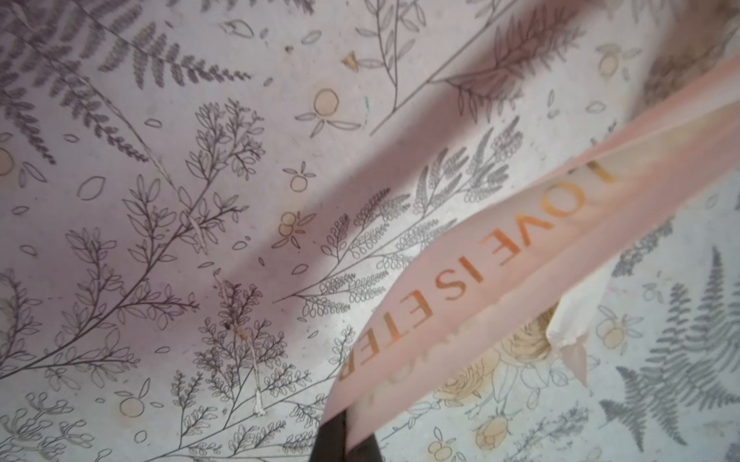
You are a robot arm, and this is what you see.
The estimated depth of point (x=372, y=37) from the camera is 10.2 cm.
Point (x=176, y=69) is at a depth of 9.1 cm.
From where the picture was taken, point (x=343, y=438) is about 7.2 cm away.
The offset in depth of point (x=657, y=246) relative to point (x=19, y=101) is 6.2 cm.
From the lens, point (x=1, y=209) is about 8.9 cm away.
